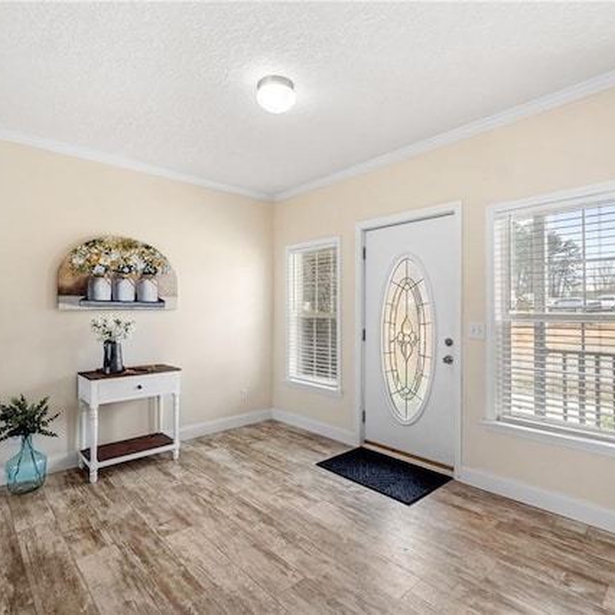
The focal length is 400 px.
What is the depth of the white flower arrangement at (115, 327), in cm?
333.5
